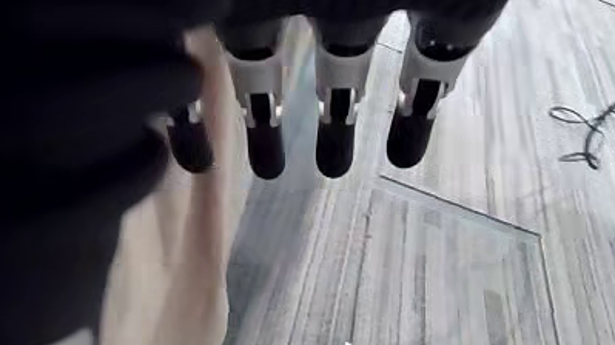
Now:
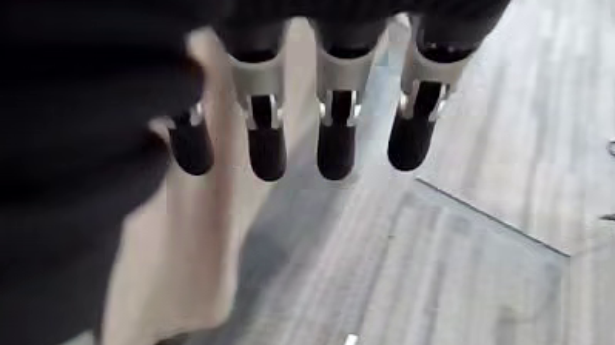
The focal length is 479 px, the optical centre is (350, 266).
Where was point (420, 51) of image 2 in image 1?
on the gripper
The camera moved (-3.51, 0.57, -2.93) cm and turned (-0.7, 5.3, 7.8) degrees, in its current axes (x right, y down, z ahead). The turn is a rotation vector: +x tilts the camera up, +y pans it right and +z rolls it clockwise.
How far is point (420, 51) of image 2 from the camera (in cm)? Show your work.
Match in image 1: it moves with the camera, so can't triangulate
Depth by eye: about 12.8 cm
